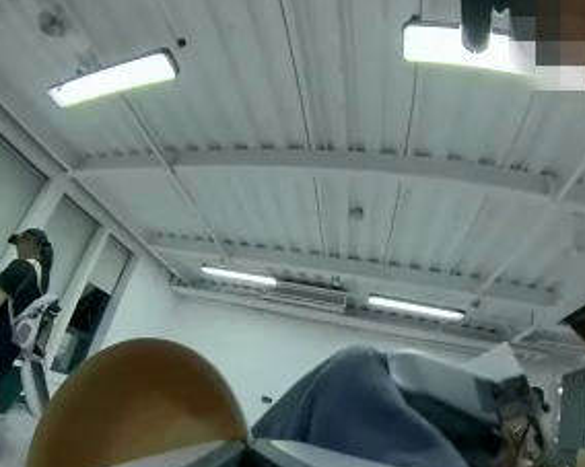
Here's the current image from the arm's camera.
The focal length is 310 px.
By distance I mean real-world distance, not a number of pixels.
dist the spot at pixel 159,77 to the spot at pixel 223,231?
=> About 2.52 m
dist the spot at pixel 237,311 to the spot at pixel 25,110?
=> About 4.29 m
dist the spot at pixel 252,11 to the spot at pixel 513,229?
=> About 2.76 m
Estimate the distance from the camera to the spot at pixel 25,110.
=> About 2.49 m
